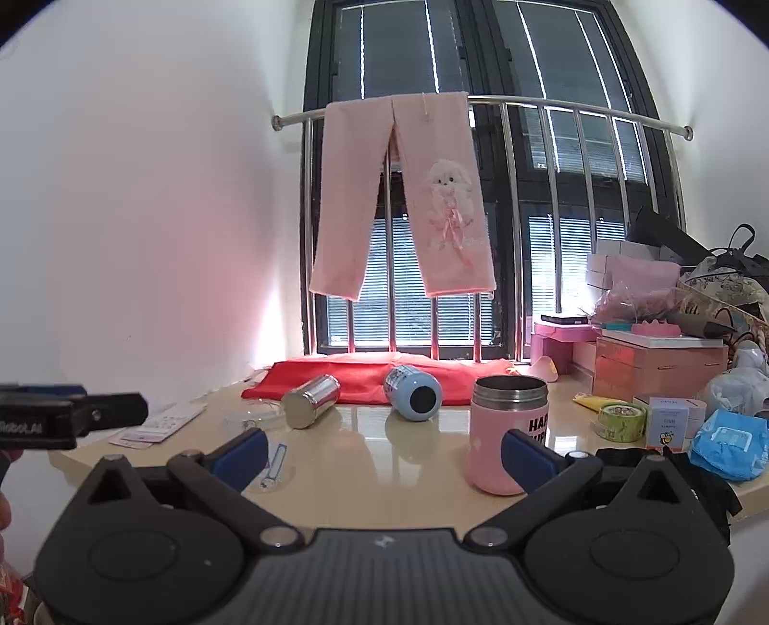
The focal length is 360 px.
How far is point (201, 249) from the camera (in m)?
0.76
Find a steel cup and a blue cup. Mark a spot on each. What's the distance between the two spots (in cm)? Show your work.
Steel cup: pixel (310, 395), depth ≈ 57.3 cm
Blue cup: pixel (414, 393), depth ≈ 58.0 cm
Difference in the image plane ≈ 16.9 cm
Depth difference = 58.0 − 57.3 = 0.7 cm
Distance = √(difference in the image plane² + depth difference²) = √(16.9² + 0.7²) = 16.9 cm
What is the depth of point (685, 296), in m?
0.60
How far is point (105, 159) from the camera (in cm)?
42.2
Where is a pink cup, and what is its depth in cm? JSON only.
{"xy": [489, 449], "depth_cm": 33.1}
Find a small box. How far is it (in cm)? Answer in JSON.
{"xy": [671, 416], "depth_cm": 34.9}
